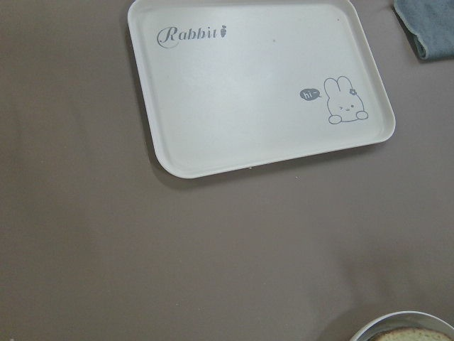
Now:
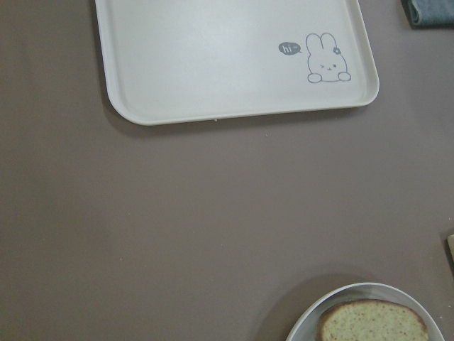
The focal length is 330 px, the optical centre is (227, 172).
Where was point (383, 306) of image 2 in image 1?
[420, 333]
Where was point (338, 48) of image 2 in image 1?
[353, 89]
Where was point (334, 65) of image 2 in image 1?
[352, 105]
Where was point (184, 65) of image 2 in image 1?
[218, 120]
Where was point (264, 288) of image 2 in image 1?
[307, 322]
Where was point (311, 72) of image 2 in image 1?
[331, 114]
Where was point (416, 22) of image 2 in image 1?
[424, 57]
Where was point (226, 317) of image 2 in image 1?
out of view
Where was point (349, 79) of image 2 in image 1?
[366, 117]
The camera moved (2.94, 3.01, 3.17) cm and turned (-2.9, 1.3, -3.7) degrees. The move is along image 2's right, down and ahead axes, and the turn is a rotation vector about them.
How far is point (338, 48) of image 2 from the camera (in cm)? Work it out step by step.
Match in image 1: (353, 89)
Lens distortion: small
Without the rotation = (353, 89) rotated by (2.9, -1.3, 3.7) degrees = (352, 80)
Parallax in y = 80 - 48 = 32 px
Pixels from centre = 80 - 172 = -92 px
Depth = (focal length * move down - pixels from centre * move ahead) / parallax = (330 * 3.01 - (-92) * 3.17) / 32 = (993.3 - (-291.64)) / 32 = 1284.94 / 32 = 40.2 cm
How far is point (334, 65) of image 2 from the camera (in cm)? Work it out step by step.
Match in image 1: (352, 105)
Lens distortion: small
Without the rotation = (352, 105) rotated by (2.9, -1.3, 3.7) degrees = (349, 96)
Parallax in y = 96 - 65 = 31 px
Pixels from centre = 96 - 172 = -76 px
Depth = (focal length * move down - pixels from centre * move ahead) / parallax = (330 * 3.01 - (-76) * 3.17) / 31 = (993.3 - (-240.92)) / 31 = 1234.22 / 31 = 39.8 cm
